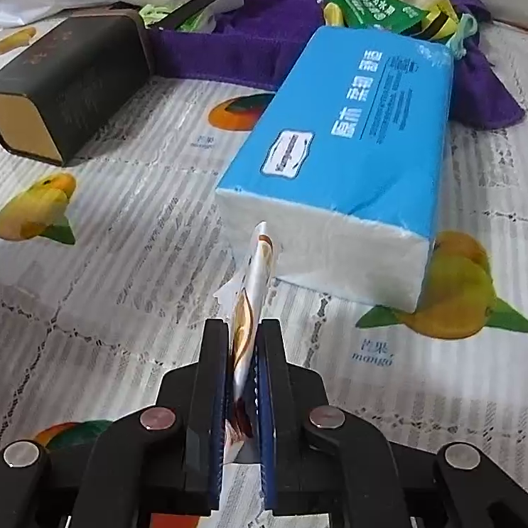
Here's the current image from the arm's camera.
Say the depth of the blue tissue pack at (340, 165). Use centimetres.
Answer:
The blue tissue pack at (340, 165) is at a depth of 16.9 centimetres.
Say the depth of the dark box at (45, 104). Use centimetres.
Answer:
The dark box at (45, 104) is at a depth of 25.3 centimetres.
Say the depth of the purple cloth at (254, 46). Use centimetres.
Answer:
The purple cloth at (254, 46) is at a depth of 29.8 centimetres.
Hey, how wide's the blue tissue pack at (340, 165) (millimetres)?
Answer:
Measured across, the blue tissue pack at (340, 165) comes to 83 millimetres.
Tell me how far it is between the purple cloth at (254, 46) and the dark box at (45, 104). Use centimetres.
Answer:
Measured in 3D, the distance from the purple cloth at (254, 46) to the dark box at (45, 104) is 15.1 centimetres.
